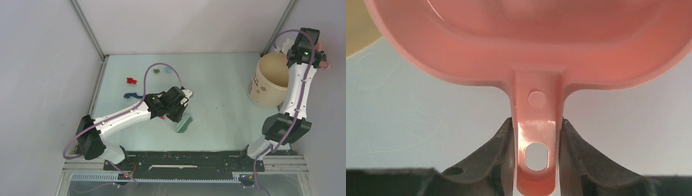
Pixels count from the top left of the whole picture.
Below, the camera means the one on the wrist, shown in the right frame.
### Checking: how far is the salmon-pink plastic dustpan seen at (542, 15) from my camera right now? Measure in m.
0.125 m

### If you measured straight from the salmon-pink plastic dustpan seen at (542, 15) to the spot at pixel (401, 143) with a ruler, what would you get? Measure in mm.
222 mm

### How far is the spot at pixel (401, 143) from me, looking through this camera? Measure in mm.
272 mm

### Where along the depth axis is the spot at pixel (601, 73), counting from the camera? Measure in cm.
11.4 cm

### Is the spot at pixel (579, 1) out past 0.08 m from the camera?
Yep

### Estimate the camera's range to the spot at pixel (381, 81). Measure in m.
0.258 m

